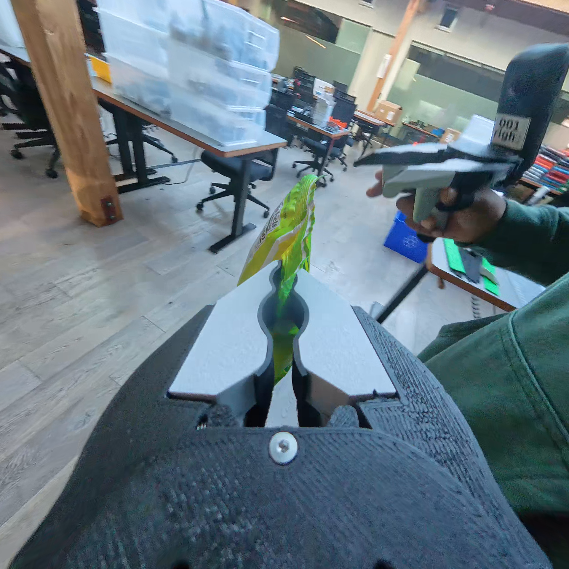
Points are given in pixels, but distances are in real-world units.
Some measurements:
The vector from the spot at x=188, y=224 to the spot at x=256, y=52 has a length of 126 centimetres.
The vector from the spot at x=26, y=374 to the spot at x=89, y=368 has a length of 21 centimetres.
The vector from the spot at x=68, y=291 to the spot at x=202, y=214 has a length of 120 centimetres.
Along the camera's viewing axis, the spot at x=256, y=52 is 118 centimetres out.
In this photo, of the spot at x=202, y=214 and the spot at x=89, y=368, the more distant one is the spot at x=202, y=214.
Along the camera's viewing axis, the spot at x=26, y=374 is 100 centimetres out.
